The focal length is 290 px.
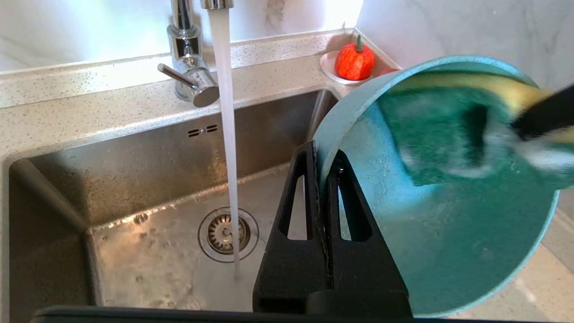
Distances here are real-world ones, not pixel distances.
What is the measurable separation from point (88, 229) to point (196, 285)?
0.694 feet

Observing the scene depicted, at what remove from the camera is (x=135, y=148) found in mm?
438

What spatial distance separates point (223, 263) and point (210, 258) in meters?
0.026

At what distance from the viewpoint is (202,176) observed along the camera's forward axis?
1.798 ft

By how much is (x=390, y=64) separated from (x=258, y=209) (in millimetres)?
396

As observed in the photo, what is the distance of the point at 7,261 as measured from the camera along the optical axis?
0.304 metres

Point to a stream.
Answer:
[229,156]

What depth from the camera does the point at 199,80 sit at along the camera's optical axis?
405 millimetres

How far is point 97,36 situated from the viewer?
40.1 cm

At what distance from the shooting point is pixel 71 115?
414 mm

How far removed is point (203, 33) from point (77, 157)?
0.264 m

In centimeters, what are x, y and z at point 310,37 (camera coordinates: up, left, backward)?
(25.8, -4.0, -58.1)

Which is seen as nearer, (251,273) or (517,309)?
(517,309)

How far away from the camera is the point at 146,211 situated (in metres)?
0.539

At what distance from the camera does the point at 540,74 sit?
396mm

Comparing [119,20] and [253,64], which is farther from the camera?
[253,64]

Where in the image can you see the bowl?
[448,233]

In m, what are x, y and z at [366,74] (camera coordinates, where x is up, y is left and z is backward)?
(0.183, -0.151, -0.578)

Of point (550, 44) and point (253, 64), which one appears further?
point (253, 64)

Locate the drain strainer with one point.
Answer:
(228,233)
